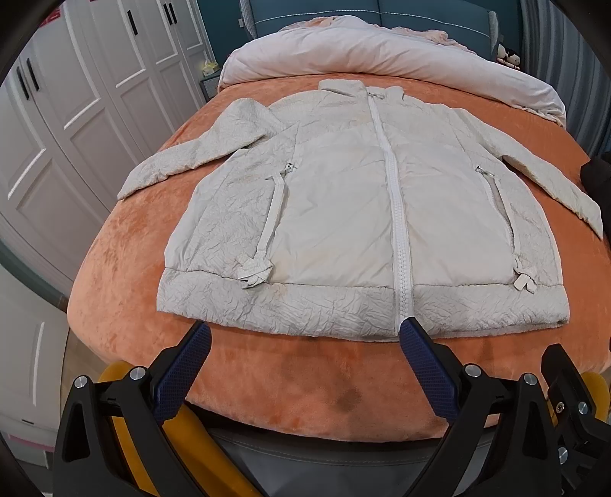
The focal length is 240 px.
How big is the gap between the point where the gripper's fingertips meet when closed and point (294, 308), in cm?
7.8

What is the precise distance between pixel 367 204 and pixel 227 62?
113.1 cm

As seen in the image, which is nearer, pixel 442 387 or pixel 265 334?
pixel 442 387

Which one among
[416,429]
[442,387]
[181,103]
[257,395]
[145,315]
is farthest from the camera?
[181,103]

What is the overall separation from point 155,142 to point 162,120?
0.538ft

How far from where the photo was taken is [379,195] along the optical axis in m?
0.26

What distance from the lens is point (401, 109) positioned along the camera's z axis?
0.44m

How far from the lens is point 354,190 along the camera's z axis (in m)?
0.27

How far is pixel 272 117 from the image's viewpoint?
456 millimetres

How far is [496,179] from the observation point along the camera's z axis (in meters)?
0.25

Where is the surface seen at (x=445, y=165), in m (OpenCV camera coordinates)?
(0.199, -0.130, 0.277)

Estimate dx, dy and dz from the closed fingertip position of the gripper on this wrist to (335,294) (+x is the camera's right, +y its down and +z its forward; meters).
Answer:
(0.026, -0.001, 0.074)

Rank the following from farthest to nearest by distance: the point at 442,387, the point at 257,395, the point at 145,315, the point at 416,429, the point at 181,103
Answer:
the point at 181,103, the point at 145,315, the point at 257,395, the point at 416,429, the point at 442,387

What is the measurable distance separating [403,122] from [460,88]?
0.60m

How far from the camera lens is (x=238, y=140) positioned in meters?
0.42

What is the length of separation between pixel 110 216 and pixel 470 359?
70.0cm

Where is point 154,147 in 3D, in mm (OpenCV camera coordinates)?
(-950, -681, 1135)

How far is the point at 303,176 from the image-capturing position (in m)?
0.31

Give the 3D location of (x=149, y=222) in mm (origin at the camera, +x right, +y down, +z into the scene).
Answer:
(-294, -63, 368)

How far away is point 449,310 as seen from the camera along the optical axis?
0.17 metres

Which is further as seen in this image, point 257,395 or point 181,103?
point 181,103

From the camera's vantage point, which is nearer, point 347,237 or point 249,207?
point 347,237

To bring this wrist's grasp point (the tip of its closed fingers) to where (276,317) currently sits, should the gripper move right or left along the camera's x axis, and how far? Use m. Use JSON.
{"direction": "left", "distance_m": 0.027}

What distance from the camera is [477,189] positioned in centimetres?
24.6

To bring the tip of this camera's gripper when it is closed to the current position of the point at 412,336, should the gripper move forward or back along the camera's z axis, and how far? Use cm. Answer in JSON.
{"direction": "back", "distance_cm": 3.4}

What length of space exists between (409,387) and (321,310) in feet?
0.38

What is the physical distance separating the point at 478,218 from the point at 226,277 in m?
0.29
